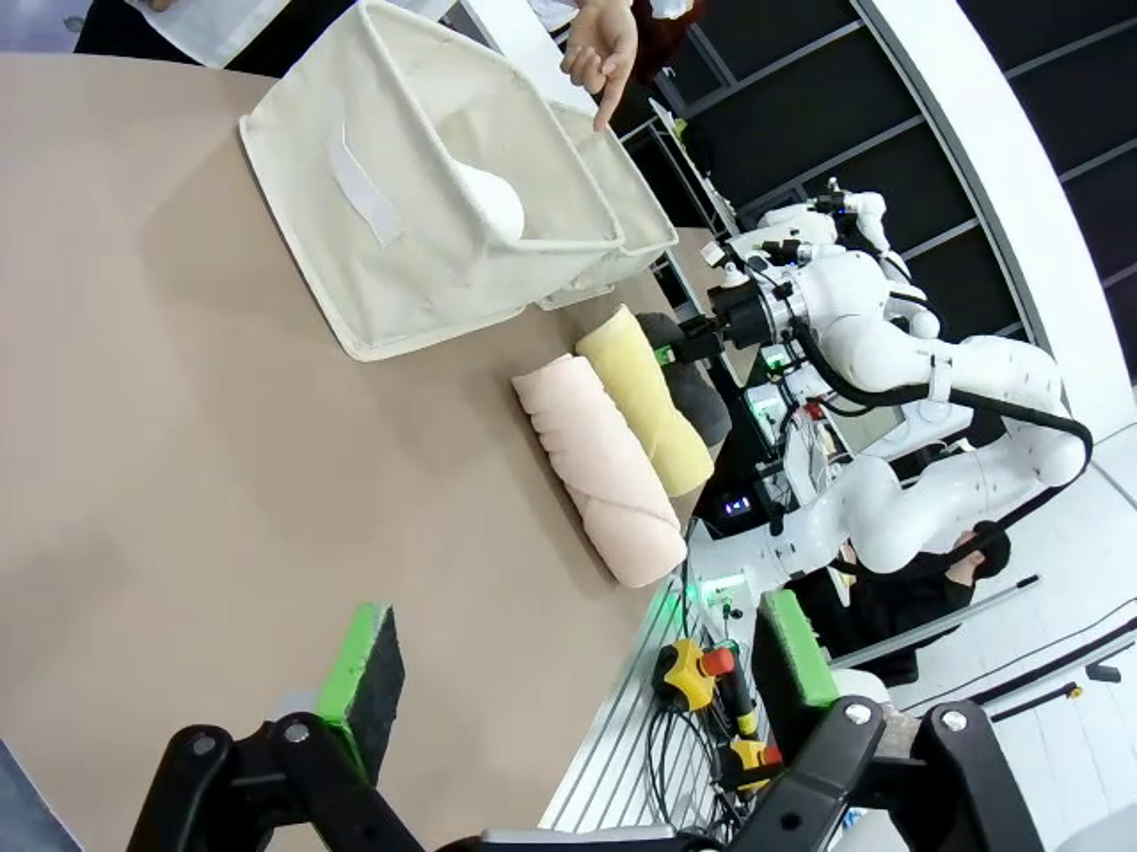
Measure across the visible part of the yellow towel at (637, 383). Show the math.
Real size ~ 21.2 cm
Edges: (601, 327), (701, 484)
Apparent size = sqrt((701 - 601)**2 + (484 - 327)**2) = 186 px
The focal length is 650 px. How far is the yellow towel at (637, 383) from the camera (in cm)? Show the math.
Distance = focal length * real size / apparent size = 650 * 21.2 / 186 = 74.1 cm
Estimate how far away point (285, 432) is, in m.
0.340
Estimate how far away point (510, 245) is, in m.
0.368
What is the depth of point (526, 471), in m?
0.537
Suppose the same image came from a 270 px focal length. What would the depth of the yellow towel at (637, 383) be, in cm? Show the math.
Distance = focal length * real size / apparent size = 270 * 21.2 / 186 = 30.8 cm
